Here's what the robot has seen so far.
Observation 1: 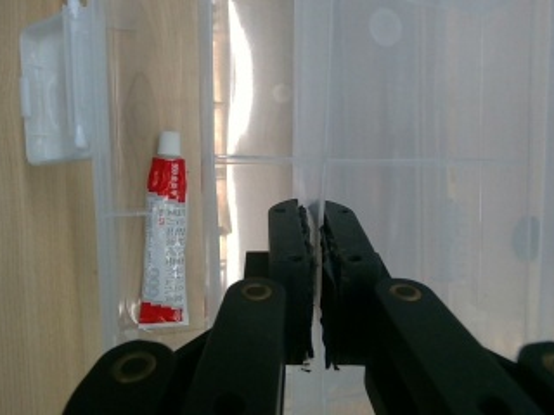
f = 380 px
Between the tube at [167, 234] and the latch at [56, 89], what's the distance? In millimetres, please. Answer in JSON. {"result_mm": 92}
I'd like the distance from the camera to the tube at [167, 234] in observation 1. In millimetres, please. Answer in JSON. {"result_mm": 216}
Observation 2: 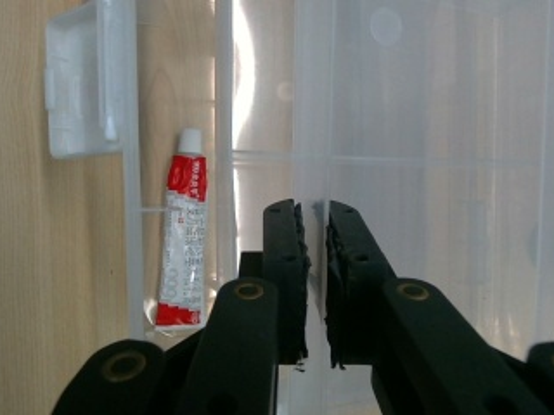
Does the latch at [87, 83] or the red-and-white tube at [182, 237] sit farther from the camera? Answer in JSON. {"result": "red-and-white tube"}
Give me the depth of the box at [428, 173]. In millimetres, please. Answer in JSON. {"result_mm": 180}
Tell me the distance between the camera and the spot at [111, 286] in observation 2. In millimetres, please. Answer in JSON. {"result_mm": 236}
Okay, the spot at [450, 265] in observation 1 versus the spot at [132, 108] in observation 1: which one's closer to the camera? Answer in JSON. {"result": "spot at [450, 265] in observation 1"}
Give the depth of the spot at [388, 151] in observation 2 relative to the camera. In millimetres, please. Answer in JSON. {"result_mm": 172}
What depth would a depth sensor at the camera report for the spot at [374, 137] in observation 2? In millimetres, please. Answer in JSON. {"result_mm": 169}
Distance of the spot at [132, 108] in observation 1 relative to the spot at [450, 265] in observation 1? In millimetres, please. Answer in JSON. {"result_mm": 216}
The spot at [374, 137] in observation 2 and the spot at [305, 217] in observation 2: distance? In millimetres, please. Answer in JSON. {"result_mm": 75}
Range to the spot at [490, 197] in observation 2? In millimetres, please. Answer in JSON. {"result_mm": 193}
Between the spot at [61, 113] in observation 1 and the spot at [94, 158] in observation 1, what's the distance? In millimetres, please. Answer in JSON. {"result_mm": 42}
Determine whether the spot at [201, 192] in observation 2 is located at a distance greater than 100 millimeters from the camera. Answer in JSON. {"result": true}
